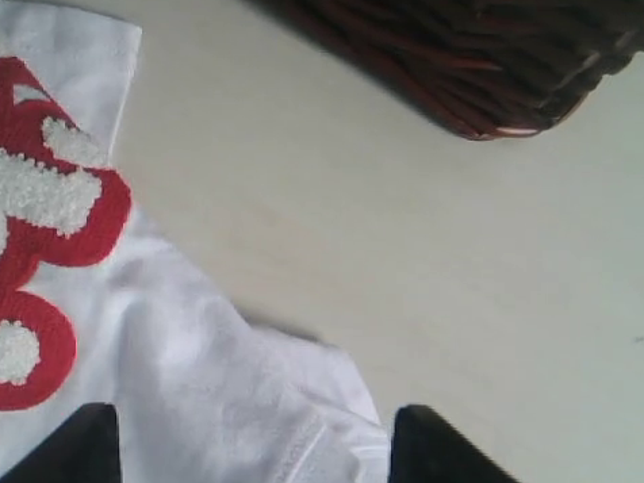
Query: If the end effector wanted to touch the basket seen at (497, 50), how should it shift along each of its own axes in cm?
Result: Right: 7.7 cm, up: 6.4 cm and forward: 12.1 cm
